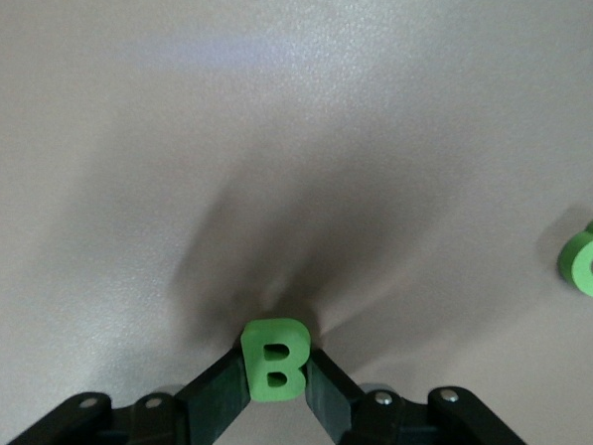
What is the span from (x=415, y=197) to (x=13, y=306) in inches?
6.14

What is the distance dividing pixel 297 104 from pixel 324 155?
19 millimetres

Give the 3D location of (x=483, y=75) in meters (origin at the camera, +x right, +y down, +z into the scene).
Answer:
(0.060, -0.047, 0.121)

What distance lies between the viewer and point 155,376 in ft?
0.505

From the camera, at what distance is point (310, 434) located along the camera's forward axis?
0.159 meters

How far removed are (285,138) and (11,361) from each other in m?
0.141

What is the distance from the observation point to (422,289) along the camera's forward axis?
5.54 inches

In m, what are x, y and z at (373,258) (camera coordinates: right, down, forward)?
(0.028, 0.013, 0.138)

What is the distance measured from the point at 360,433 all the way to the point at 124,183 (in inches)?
4.23

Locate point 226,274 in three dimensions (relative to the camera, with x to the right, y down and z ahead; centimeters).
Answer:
(-2.5, 1.9, 14.2)

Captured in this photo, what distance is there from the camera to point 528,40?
118 millimetres

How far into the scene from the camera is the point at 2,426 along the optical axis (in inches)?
6.40

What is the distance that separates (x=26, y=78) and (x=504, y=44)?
15.4 cm

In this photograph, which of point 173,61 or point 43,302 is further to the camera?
point 43,302

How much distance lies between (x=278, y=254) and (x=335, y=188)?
0.103 feet

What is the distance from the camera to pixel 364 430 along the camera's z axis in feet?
0.305

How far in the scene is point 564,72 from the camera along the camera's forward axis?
12.0 centimetres

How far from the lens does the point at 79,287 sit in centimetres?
14.5

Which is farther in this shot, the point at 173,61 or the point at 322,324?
the point at 322,324

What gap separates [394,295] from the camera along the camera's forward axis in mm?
142

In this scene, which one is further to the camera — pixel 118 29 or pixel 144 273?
pixel 144 273
